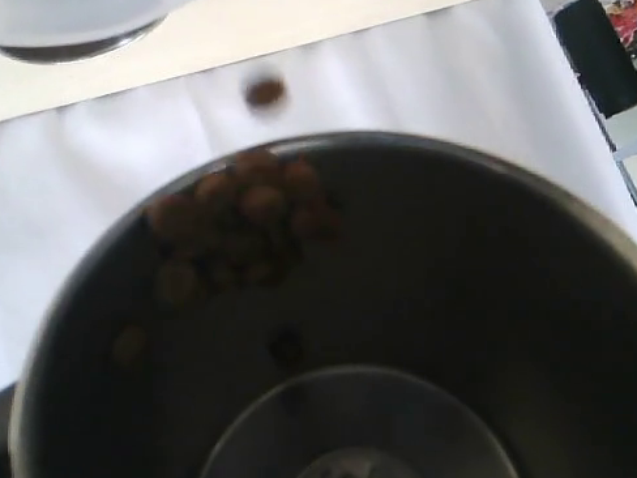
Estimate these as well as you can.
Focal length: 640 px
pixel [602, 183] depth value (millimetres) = 684
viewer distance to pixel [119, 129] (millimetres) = 574
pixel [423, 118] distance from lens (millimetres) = 675
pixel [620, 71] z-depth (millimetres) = 917
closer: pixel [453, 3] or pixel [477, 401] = pixel [477, 401]
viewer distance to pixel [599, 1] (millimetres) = 996
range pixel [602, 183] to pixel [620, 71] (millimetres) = 325
